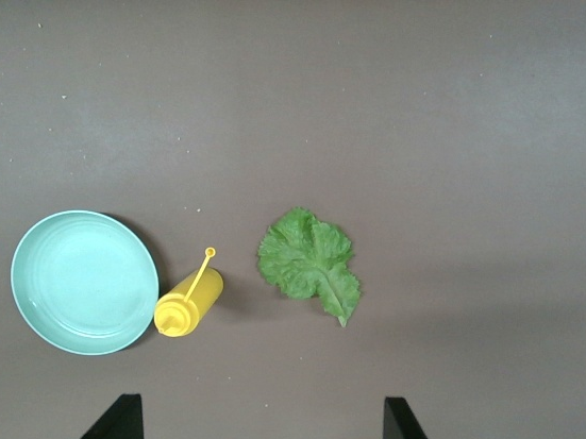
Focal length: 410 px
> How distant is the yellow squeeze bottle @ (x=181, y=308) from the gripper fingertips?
About 0.269 metres
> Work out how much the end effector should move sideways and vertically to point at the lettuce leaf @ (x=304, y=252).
0.028 metres right, 0.021 metres up
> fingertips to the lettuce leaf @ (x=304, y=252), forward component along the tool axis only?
About 0.384 metres
